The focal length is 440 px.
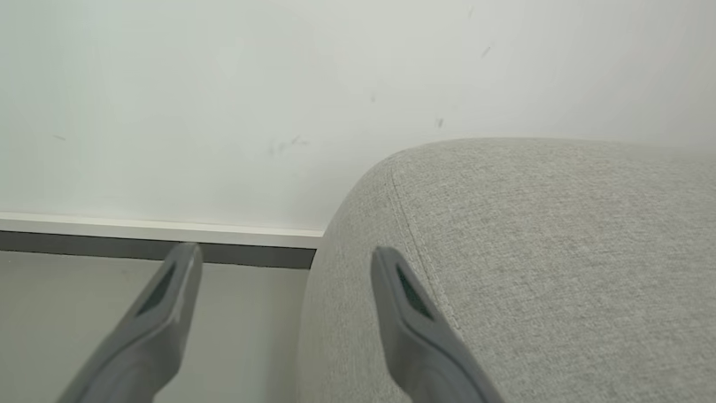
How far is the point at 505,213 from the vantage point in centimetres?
23.4

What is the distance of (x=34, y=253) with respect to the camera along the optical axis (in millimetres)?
573

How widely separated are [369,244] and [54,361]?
17.08 inches

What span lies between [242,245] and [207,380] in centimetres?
21.3

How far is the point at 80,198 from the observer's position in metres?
0.555

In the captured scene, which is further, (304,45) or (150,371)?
(304,45)

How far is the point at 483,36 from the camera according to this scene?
1.720 feet

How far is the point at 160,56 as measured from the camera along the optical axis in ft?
1.563

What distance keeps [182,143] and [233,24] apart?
0.535 feet

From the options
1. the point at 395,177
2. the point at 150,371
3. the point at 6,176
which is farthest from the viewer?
the point at 6,176

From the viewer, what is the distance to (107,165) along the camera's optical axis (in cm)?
53.6

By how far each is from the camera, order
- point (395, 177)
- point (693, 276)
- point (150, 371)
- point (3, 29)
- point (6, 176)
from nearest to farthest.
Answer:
point (150, 371) < point (693, 276) < point (395, 177) < point (3, 29) < point (6, 176)

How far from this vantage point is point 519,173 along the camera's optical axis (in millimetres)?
269

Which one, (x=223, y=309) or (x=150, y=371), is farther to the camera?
(x=223, y=309)

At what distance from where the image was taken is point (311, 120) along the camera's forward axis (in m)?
0.546

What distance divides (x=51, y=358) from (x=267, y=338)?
260 mm

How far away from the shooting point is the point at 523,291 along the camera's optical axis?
7.52 inches

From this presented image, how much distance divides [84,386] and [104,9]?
50.3 centimetres

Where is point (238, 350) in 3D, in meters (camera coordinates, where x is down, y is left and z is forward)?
(0.188, 0.150, 0.519)

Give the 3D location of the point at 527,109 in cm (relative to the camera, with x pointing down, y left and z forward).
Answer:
(-11.4, -20.7, 58.3)

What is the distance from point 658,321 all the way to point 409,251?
105 mm

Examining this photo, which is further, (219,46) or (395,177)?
(219,46)

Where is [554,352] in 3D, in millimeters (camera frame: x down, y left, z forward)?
(56, -71, 166)
